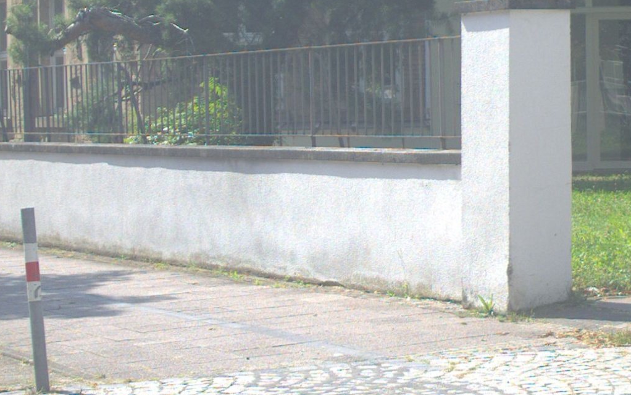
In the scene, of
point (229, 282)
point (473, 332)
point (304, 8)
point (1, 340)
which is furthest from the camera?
point (304, 8)

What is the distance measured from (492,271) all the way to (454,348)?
55.1 inches

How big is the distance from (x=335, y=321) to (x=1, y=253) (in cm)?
783

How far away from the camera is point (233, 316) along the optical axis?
13.9 metres

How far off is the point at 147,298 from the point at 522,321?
3.53m

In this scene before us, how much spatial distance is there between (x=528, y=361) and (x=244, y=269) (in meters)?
5.83

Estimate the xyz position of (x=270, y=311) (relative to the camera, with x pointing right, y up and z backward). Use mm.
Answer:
(-300, -750, -14097)

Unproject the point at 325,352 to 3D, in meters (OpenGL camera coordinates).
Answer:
(0.05, -0.87, -11.94)

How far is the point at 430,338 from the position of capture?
1209 centimetres

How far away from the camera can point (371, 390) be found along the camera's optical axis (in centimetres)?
1044

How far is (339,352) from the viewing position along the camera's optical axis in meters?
11.9

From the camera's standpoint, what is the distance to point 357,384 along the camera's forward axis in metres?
10.7

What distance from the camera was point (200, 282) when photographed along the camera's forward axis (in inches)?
642

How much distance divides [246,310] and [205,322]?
0.72 meters

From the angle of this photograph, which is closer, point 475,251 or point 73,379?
point 73,379

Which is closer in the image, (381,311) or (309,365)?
(309,365)

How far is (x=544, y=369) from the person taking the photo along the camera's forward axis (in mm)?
10926

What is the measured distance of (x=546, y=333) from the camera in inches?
480

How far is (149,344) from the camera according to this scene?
1259 cm

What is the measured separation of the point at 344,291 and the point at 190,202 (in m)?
2.92

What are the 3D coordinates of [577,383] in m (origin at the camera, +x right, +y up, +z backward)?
(1.29, -0.91, -10.38)

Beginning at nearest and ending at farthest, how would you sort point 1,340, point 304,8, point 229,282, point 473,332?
point 473,332
point 1,340
point 229,282
point 304,8
